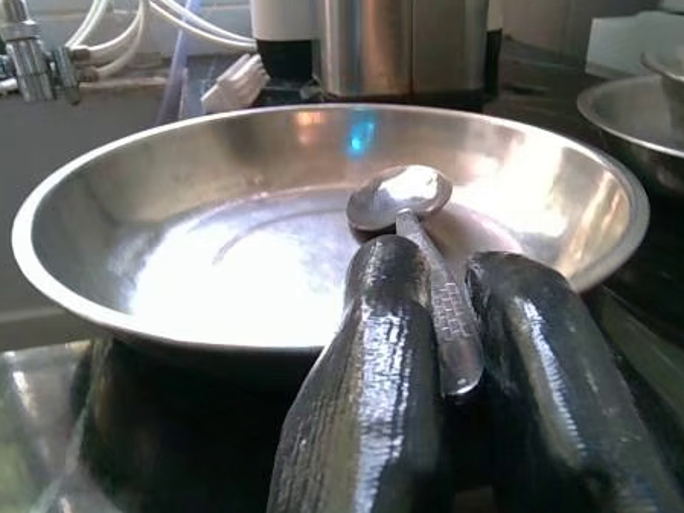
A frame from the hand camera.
Prompt: I'd like the distance from the camera to pixel (29, 493).
Response: About 129 millimetres

Prompt: If I'm looking through this camera, how far away is pixel (210, 125)?
Response: About 257 millimetres

Prompt: What's the depth to pixel (313, 288)?
Response: About 197 millimetres

Prompt: which is nearer, pixel (631, 113) or pixel (139, 244)
Response: Pixel (139, 244)

Prompt: Pixel (226, 265) is how far from pixel (313, 288)?
Response: About 35 millimetres

Prompt: Where along the depth axis is pixel (226, 265), counting from the camera?
Response: About 211 millimetres

Prompt: what is distance of pixel (604, 181) to the camera
Response: About 197 millimetres

